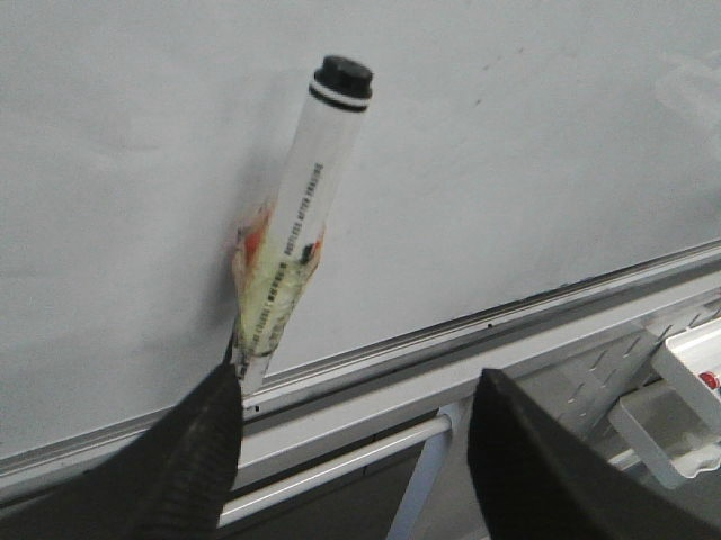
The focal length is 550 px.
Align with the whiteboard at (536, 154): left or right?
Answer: right
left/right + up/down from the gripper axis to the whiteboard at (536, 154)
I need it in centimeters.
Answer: 7.2 to the right and 2.9 up
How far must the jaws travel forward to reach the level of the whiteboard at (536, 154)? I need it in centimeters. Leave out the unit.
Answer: 12.2
